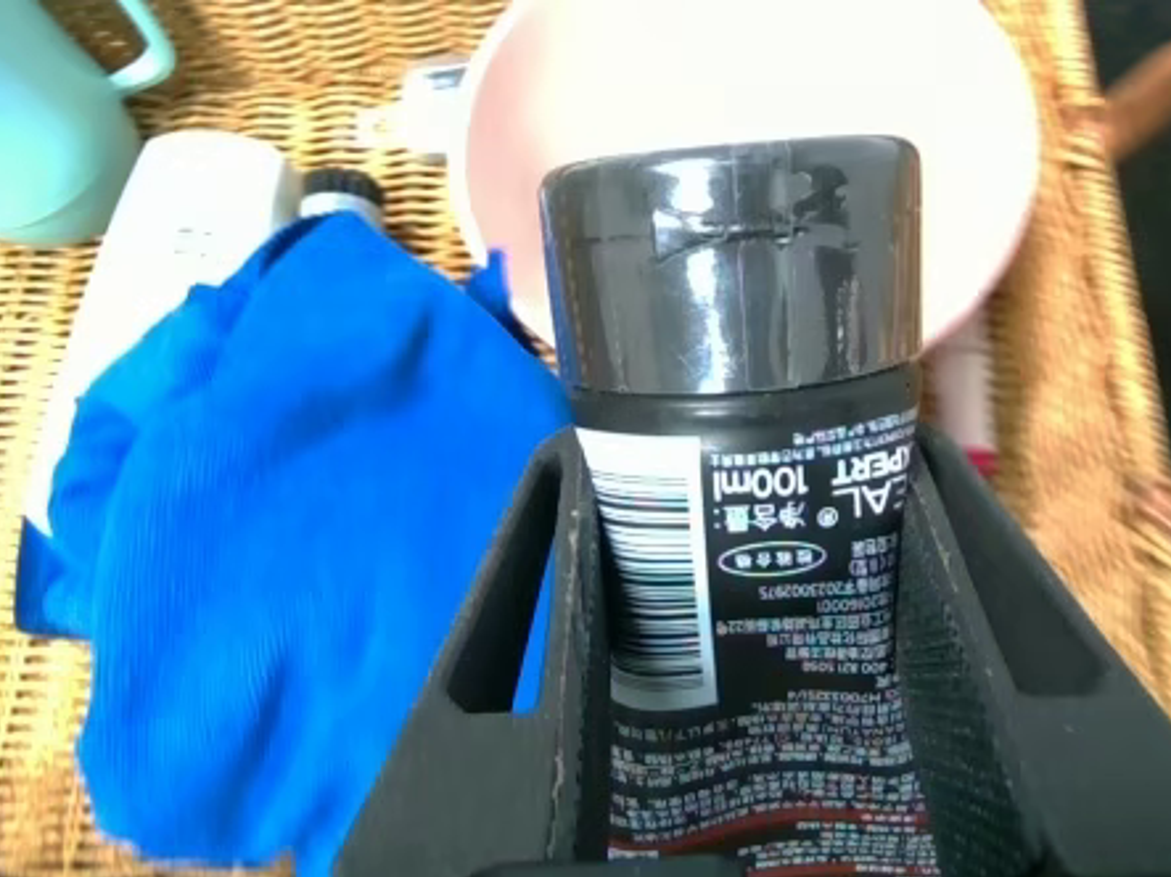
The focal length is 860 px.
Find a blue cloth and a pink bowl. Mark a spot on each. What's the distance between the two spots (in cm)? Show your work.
Blue cloth: at (307, 431), depth ≈ 18.2 cm
Pink bowl: at (604, 77), depth ≈ 27.4 cm
Offset across the image ≈ 13.1 cm
Depth offset = 27.4 - 18.2 = 9.2 cm
Distance = sqrt(offset across the image^2 + depth offset^2) = sqrt(13.1^2 + 9.2^2) = 16.0 cm
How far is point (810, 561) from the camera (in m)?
0.104
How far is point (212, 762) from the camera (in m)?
0.169
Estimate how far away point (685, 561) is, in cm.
10.5
